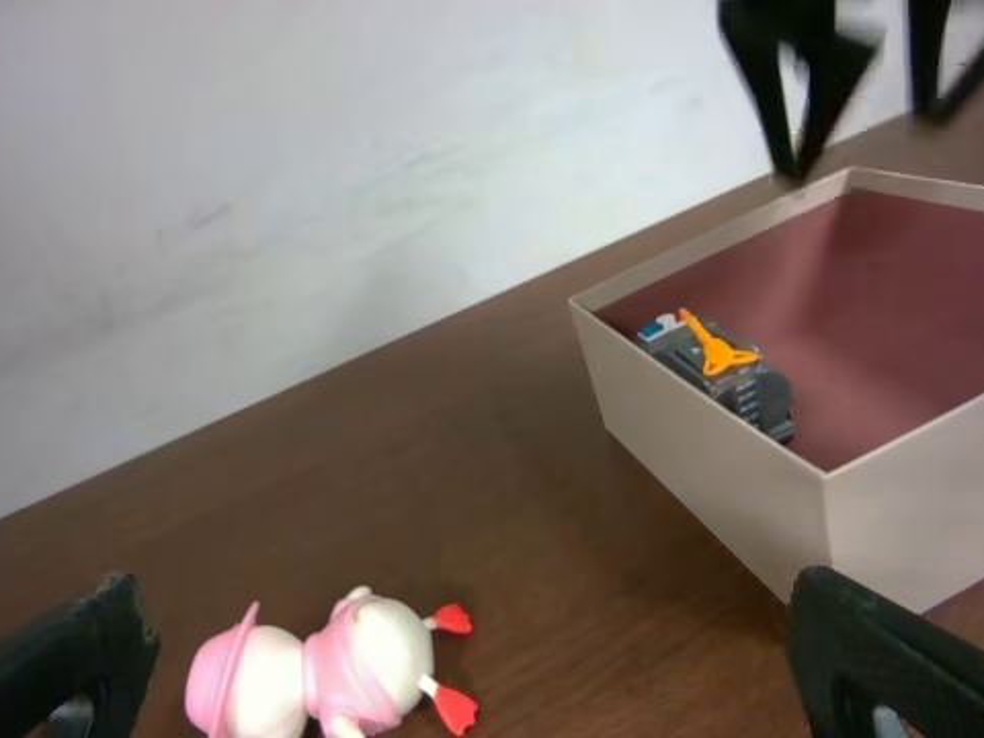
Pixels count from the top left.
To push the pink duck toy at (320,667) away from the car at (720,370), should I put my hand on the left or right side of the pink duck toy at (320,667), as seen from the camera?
Right.
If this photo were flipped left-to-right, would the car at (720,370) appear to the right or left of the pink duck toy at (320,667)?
Left.
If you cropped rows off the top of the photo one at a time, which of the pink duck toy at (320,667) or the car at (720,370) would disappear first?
The car.
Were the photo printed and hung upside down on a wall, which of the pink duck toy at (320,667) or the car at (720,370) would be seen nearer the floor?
The car.
